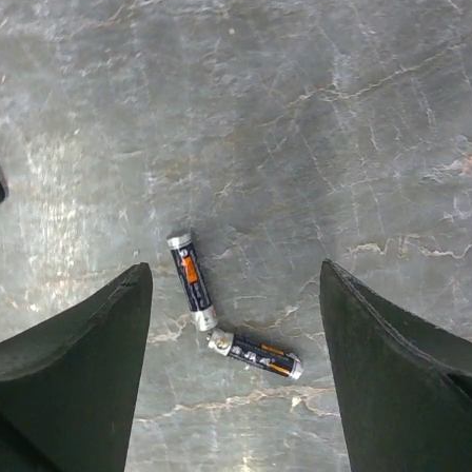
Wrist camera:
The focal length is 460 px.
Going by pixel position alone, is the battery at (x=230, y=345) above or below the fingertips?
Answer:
below
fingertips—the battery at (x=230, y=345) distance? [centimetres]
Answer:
6
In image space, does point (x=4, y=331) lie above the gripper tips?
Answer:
no
